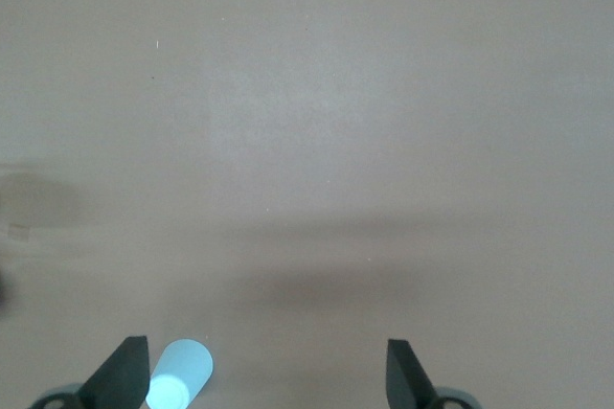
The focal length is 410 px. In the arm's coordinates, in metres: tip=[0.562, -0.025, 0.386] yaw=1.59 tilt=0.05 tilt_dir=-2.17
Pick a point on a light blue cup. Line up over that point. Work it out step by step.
Light blue cup: pixel (183, 370)
Spot straight below the gripper: (299, 219)
Gap right in the picture ~ -0.149 m
Gap up in the picture ~ -0.187 m
Picture right, in the arm's axes = (cos(yaw), sin(yaw)) = (cos(1.59), sin(1.59)) = (-0.019, 1.000)
Picture up, in the arm's axes = (-sin(yaw), cos(yaw)) = (-1.000, -0.019)
Move = gap right * picture right + gap up * picture up = -0.149 * (-0.019, 1.000) + (-0.187) * (-1.000, -0.019) = (0.190, -0.145) m
Target = tip + move = (0.562, -0.025) + (0.190, -0.145) = (0.752, -0.170) m
Length of the move = sqrt(0.190**2 + (-0.145)**2) = 0.239 m
Lined up already (within 0.02 m)? 0.239 >= 0.02, so no
